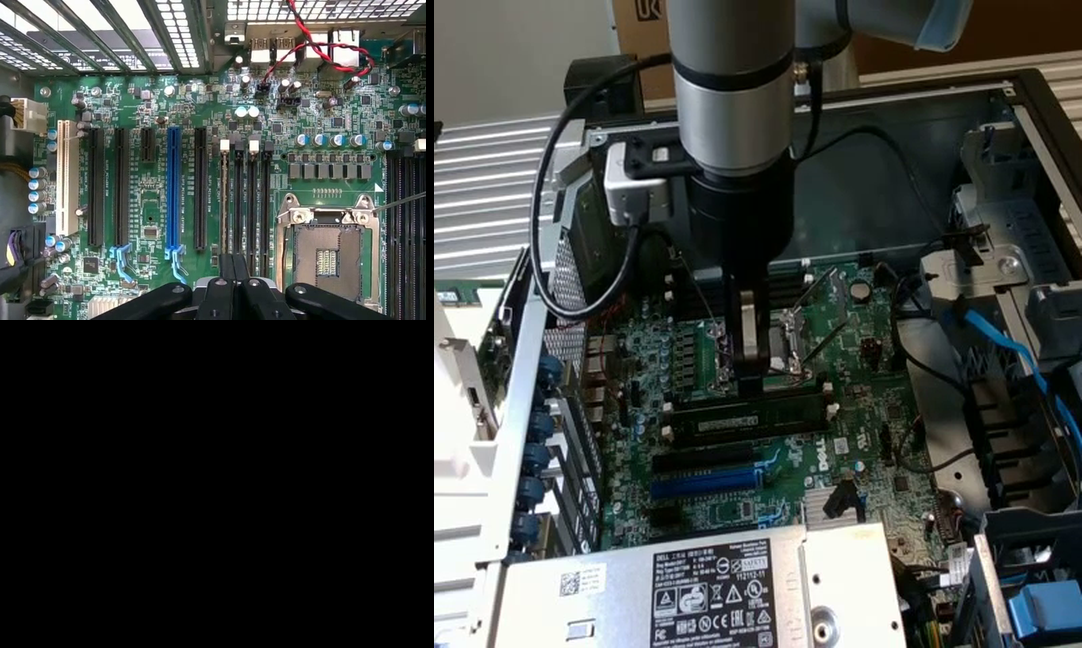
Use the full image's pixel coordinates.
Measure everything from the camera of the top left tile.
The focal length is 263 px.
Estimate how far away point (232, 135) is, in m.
0.20
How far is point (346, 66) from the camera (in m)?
0.17
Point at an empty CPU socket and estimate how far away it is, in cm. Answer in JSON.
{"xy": [328, 250], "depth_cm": 19.6}
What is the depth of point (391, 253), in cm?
19.2
